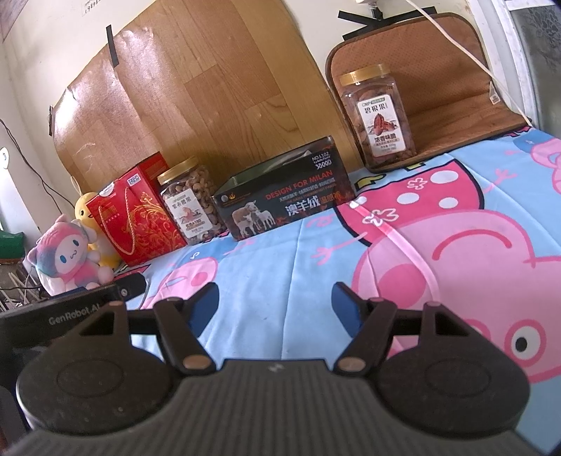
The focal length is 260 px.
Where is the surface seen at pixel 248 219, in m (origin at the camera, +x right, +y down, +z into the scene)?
(-0.036, -0.009, 0.378)

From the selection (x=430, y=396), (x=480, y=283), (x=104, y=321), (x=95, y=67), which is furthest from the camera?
(x=95, y=67)

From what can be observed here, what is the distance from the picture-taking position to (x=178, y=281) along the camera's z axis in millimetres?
367

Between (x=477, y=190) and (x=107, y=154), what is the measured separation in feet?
2.46

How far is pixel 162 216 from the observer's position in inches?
18.64

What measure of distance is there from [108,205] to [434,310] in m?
0.57

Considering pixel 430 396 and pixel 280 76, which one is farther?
pixel 280 76

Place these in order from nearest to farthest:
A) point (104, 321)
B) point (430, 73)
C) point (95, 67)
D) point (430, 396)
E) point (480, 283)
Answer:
point (430, 396) → point (104, 321) → point (480, 283) → point (430, 73) → point (95, 67)

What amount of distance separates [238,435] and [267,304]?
0.21 m

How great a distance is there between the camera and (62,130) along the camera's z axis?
0.53m

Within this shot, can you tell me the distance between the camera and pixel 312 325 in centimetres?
19.3

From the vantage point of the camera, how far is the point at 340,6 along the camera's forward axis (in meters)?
0.35

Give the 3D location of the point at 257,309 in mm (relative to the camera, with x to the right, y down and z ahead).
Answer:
(-15, 80, 239)

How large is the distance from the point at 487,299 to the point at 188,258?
1.362 feet

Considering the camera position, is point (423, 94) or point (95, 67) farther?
point (95, 67)

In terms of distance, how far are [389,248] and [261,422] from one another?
0.22 m

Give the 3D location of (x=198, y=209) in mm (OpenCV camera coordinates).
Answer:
(-131, -28, 446)

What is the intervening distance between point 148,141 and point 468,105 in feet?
2.31

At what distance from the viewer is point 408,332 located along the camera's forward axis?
0.09 m

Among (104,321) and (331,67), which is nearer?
(104,321)

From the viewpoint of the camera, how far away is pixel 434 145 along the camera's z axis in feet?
1.15

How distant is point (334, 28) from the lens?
0.38 meters

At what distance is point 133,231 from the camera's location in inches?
19.54
